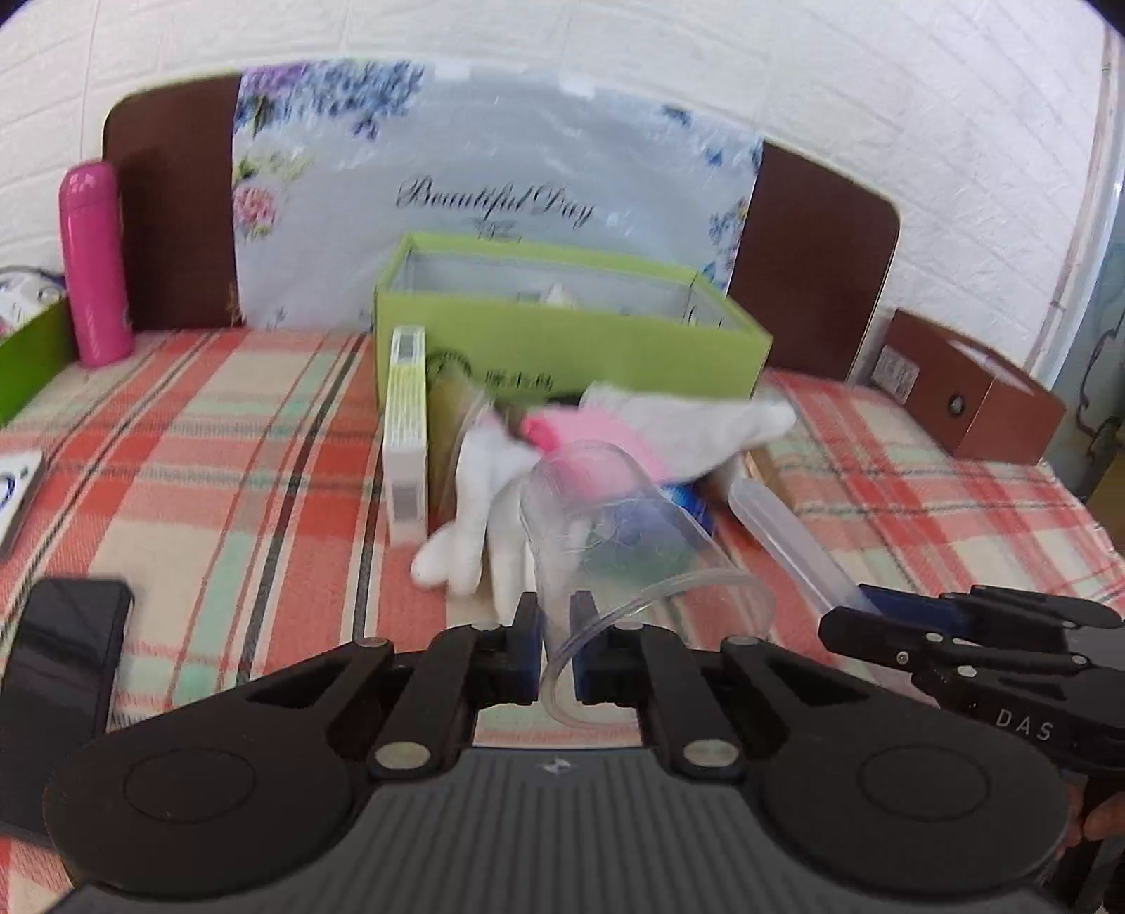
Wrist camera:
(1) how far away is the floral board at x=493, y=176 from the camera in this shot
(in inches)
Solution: 15.7 inches
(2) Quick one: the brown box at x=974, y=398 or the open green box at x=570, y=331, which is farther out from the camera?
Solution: the brown box
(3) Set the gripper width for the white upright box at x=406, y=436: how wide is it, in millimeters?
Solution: 21 millimeters
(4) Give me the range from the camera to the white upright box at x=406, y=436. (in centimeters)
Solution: 23.2 centimeters
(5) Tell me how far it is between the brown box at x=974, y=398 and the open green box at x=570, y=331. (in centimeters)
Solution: 46.5 centimeters
